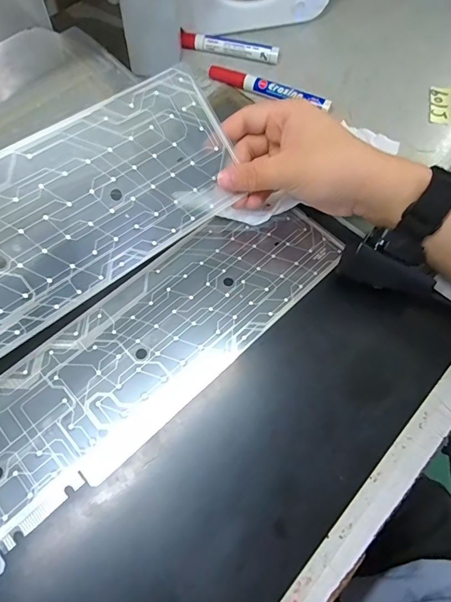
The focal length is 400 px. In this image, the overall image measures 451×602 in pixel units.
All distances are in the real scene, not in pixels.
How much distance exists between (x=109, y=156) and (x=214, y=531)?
10.72 inches

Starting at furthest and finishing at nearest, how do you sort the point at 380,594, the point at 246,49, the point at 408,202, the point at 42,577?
the point at 246,49, the point at 380,594, the point at 408,202, the point at 42,577

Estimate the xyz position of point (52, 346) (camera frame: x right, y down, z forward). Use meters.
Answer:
(-0.137, 0.036, 0.312)

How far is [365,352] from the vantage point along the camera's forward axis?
12.56 inches

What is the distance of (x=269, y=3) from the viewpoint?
467mm

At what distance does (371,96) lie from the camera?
452 millimetres

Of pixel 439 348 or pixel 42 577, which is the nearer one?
pixel 42 577

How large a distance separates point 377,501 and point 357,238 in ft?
0.710

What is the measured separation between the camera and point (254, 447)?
0.286 meters

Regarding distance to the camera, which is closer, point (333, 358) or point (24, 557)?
point (24, 557)

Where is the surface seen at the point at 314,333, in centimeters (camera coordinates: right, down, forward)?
(7.3, 2.7, 32.3)

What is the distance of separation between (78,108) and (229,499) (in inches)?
13.24

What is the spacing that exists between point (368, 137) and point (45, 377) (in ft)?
1.288

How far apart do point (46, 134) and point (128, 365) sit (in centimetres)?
17.5

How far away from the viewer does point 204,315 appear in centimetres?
32.6

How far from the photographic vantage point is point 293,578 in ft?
0.815

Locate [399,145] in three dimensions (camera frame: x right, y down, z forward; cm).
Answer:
(18.4, -16.4, 41.9)

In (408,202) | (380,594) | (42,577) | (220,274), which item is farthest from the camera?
(380,594)

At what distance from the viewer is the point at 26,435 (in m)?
0.284

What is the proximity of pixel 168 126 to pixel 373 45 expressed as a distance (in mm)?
328

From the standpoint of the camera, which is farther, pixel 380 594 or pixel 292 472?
pixel 380 594

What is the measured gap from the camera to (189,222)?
32.3 cm

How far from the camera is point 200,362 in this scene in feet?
1.008
